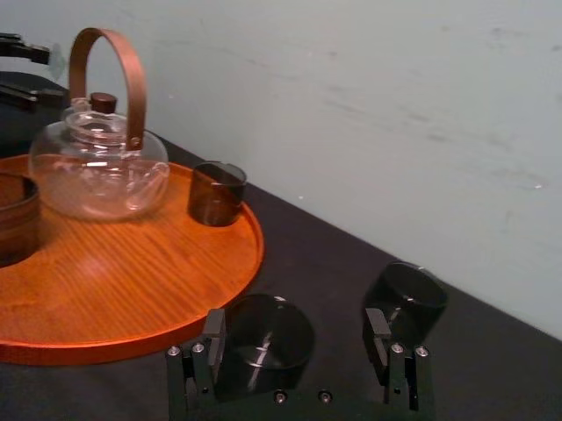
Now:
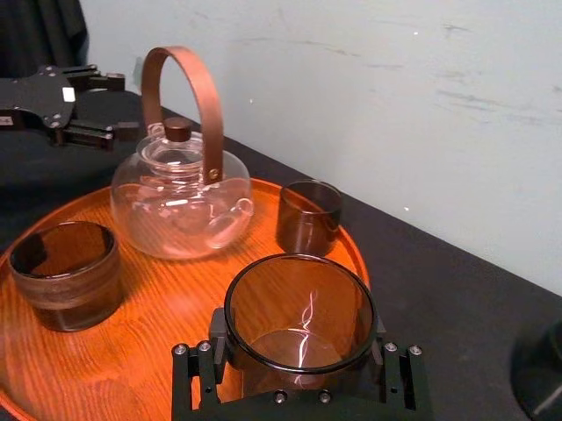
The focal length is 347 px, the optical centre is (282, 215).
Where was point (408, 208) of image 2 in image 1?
[302, 197]
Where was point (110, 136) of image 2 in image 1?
[34, 99]
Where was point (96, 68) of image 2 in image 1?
[20, 38]
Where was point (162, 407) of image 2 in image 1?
[78, 324]
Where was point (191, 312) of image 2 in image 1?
[108, 261]
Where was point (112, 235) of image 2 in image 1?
[34, 184]
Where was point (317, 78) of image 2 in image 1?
[231, 82]
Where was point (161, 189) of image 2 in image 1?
[83, 151]
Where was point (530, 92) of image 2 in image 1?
[385, 107]
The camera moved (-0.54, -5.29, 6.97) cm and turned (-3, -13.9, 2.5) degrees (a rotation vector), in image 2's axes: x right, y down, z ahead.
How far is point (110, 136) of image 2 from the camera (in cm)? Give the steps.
Match in image 1: (34, 99)
Lens distortion: small
Corrected for the turn = (34, 99) rotated by (3, 13.9, -2.5) degrees = (137, 103)
Shift in y = 103 − 136 = -33 px
Pixels from centre = 103 − 215 = -112 px
Depth = (focal length × move down − pixels from centre × move ahead) ÷ shift = (347 × (-5.29) − (-112) × 6.97) ÷ (-33) = (-1835.63 − (-780.64)) ÷ (-33) = -1054.99 ÷ (-33) = 32.0 cm
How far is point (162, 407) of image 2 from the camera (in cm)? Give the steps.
Match in image 1: (78, 324)
Lens distortion: small
Corrected for the turn = (78, 324) rotated by (3, 13.9, -2.5) degrees = (185, 301)
Shift in y = 301 − 407 = -106 px
Pixels from centre = 301 − 215 = 86 px
Depth = (focal length × move down − pixels from centre × move ahead) ÷ shift = (347 × (-5.29) − 86 × 6.97) ÷ (-106) = (-1835.63 − 599.42) ÷ (-106) = -2435.05 ÷ (-106) = 23.0 cm
